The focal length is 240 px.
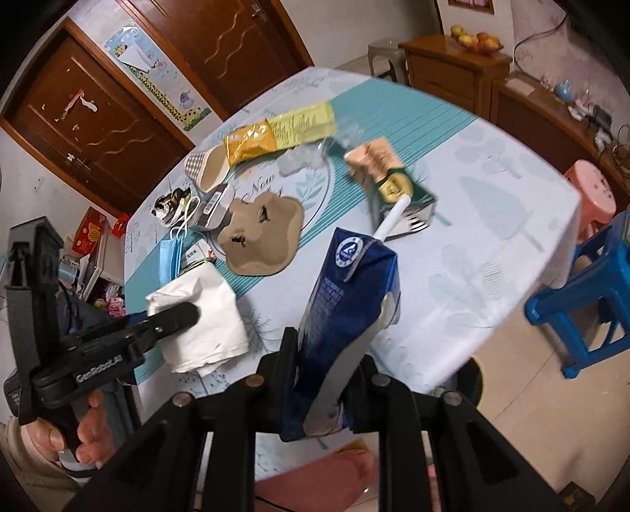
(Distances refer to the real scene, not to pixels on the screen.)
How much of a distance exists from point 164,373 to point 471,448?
35.1 centimetres

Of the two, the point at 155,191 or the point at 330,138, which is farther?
the point at 155,191

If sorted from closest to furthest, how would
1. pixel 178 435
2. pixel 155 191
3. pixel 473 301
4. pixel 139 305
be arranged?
pixel 178 435, pixel 473 301, pixel 139 305, pixel 155 191

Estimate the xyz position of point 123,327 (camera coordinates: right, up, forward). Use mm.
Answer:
(-164, -48, 154)

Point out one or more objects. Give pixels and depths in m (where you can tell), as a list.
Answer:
- blue drink carton (351, 292): 0.082 m
- blue plastic stool (583, 299)
- pink stool (591, 189)
- white straw (394, 221)

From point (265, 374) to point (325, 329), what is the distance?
0.093 feet

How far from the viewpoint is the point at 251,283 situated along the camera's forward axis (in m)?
0.26

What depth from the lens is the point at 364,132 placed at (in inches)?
11.28

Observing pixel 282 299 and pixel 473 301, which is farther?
pixel 282 299

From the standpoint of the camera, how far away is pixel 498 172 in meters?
0.19

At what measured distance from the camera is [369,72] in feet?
5.00

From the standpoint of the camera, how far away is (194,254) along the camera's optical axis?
11.87 inches

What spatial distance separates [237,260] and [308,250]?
0.267 feet

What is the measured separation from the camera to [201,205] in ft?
0.92

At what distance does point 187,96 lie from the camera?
48.12 inches

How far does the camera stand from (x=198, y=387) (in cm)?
23.9

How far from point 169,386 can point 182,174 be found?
1.442 ft

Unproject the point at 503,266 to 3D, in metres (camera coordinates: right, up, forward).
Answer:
(0.167, 0.004, 0.166)
